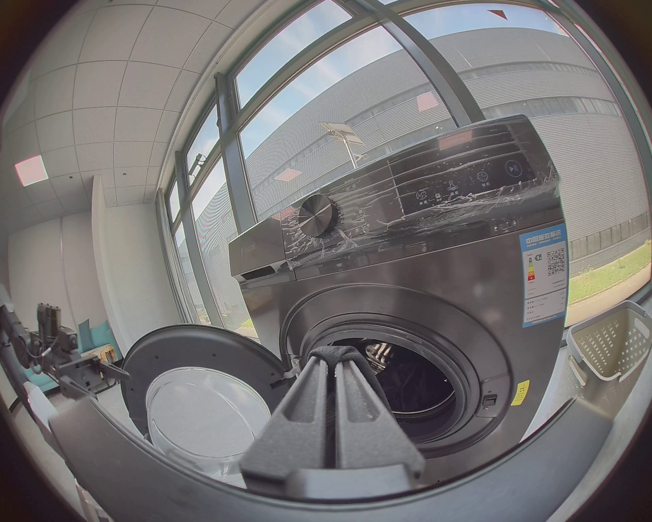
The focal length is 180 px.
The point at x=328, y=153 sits 0.933 metres from the camera.
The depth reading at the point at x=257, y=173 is 1.294 metres.
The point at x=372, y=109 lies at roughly 0.744 metres from the camera.
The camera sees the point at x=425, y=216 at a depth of 0.169 metres.
